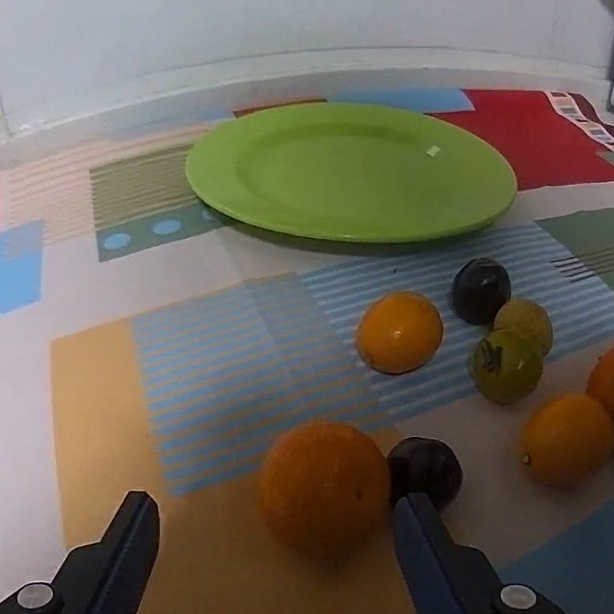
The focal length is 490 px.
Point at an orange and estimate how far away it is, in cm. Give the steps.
Location: (399, 333)
Opposite edges: (371, 305), (427, 361)
Span in pixels = √((427 - 371)² + (361 - 305)²) = 79 px
Real span ≈ 3.1 cm
Depth = focal length × real span / span in pixels = 490 × 3.1 / 79 = 19.2 cm
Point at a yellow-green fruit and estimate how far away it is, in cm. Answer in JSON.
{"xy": [519, 314], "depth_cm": 18.9}
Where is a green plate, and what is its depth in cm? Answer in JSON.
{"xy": [359, 173], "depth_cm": 31.2}
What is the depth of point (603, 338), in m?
0.207
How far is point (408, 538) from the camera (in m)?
0.103
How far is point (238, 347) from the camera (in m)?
0.213
